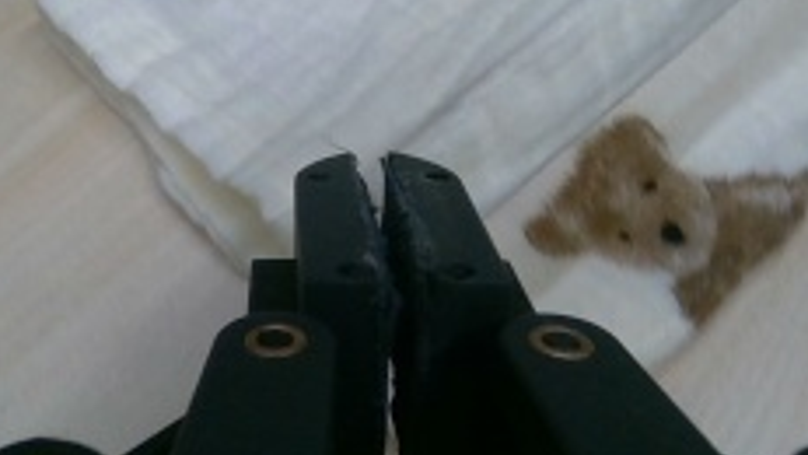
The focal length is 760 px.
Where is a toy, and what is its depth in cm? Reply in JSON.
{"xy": [687, 225], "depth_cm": 15.4}
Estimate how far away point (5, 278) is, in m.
0.156
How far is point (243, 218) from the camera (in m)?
0.157
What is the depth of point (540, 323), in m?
0.077
